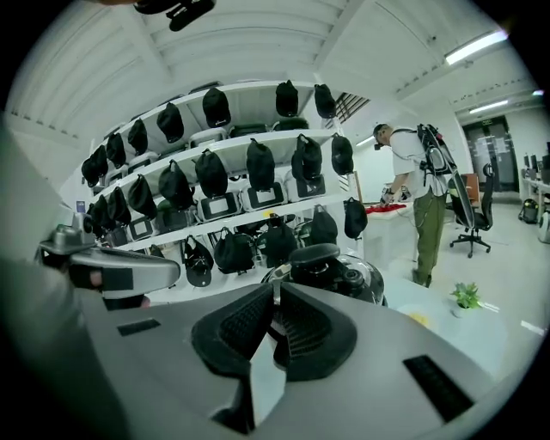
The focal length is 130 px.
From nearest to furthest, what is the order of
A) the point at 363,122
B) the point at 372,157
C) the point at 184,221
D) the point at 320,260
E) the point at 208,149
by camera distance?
the point at 320,260 → the point at 208,149 → the point at 184,221 → the point at 363,122 → the point at 372,157

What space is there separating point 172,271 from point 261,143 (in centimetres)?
74.4

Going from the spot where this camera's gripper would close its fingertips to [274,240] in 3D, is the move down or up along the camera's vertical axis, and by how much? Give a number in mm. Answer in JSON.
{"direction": "down", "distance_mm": 58}

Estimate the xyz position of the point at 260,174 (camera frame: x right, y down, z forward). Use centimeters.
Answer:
(-6.1, -20.8, 60.4)

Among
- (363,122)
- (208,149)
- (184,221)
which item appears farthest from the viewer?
(363,122)

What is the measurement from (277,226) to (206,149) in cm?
55.7

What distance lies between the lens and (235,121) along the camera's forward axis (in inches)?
38.18

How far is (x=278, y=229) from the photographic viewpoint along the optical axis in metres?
0.65

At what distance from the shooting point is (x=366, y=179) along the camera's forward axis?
3773 millimetres

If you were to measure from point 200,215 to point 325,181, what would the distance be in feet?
3.11

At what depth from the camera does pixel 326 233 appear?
0.64 meters

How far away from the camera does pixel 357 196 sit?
761mm

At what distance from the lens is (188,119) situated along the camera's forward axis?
0.74 metres

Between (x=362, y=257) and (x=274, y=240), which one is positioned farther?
(x=362, y=257)

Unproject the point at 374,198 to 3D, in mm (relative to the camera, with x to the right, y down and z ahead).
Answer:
(3337, -631, 3638)

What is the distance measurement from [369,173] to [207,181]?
191.72 inches

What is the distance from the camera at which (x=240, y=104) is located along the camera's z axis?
773mm

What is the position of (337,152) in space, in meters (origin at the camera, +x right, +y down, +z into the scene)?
(0.379, -0.389, 0.677)

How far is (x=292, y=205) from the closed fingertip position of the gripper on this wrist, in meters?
0.62

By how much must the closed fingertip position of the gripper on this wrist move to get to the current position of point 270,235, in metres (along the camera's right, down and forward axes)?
(-0.009, 0.038, 0.545)

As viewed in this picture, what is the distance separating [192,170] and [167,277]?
3.041 feet

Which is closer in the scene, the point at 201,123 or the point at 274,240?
the point at 274,240

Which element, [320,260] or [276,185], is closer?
[320,260]

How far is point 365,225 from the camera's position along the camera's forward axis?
27.54 inches

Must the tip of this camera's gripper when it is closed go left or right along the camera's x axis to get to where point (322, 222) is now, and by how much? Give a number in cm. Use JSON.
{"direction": "right", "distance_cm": 26.5}

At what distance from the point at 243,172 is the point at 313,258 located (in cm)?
120.3

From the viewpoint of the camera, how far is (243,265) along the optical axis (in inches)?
26.78
